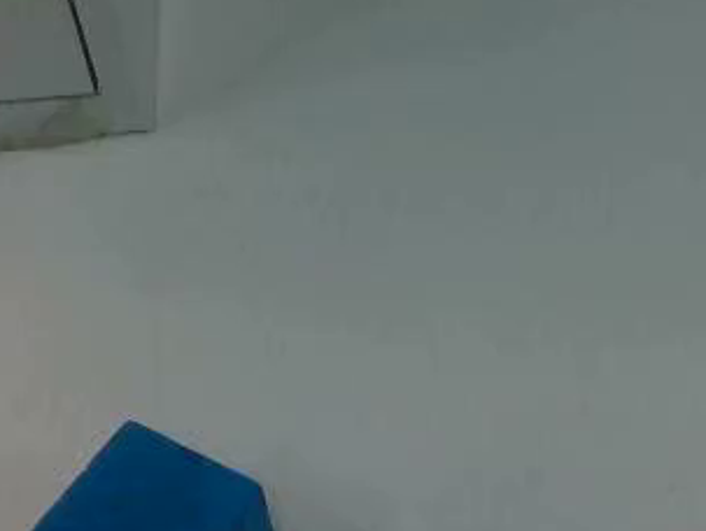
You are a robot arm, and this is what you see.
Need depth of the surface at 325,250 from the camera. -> 21.1 in
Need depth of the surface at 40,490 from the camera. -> 18.6 in
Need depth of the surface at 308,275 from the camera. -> 20.8 in
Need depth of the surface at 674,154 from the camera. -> 22.0 in
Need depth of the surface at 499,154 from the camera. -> 22.2 in
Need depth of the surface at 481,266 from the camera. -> 20.7 in
